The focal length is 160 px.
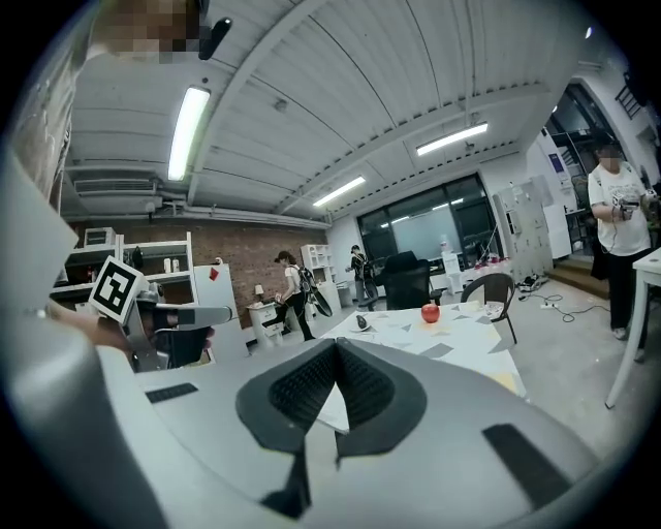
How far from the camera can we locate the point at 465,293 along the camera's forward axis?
1284 millimetres

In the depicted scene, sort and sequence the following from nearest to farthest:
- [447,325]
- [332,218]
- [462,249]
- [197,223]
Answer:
1. [447,325]
2. [197,223]
3. [462,249]
4. [332,218]

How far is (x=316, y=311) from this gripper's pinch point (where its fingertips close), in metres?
4.00

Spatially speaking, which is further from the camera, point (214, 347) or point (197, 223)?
point (197, 223)

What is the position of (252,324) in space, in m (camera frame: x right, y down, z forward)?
(-1.630, 1.231, 2.754)

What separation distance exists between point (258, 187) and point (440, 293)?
317.0 centimetres

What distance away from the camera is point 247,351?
2072 millimetres

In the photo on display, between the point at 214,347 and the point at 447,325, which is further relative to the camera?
the point at 214,347

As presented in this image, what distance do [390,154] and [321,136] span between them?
1381 millimetres

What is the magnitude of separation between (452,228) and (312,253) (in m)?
3.65

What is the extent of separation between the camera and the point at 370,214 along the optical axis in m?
4.62

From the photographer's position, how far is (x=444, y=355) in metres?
0.34

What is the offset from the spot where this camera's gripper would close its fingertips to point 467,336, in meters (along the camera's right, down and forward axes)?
(0.426, 0.182, 0.275)

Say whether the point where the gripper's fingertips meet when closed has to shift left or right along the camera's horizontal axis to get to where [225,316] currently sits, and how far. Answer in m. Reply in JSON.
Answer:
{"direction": "left", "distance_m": 0.148}

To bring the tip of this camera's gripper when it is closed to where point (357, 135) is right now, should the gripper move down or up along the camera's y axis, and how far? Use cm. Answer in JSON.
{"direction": "up", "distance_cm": 193.4}

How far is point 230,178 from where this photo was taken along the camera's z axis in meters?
2.10

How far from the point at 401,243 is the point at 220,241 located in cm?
430.6

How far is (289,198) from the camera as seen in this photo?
3.27 m

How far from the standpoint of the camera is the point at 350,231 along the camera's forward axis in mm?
4673

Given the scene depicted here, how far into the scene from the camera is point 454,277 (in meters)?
2.83

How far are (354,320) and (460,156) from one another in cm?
423.3

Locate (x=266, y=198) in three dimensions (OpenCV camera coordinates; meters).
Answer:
(-1.507, -1.406, 3.154)

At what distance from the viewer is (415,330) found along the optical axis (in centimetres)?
55.3

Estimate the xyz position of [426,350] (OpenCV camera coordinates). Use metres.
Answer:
(0.277, 0.270, 0.402)

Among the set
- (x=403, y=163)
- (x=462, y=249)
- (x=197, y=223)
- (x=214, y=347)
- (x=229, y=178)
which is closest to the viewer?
(x=214, y=347)

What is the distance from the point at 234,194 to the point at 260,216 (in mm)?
685
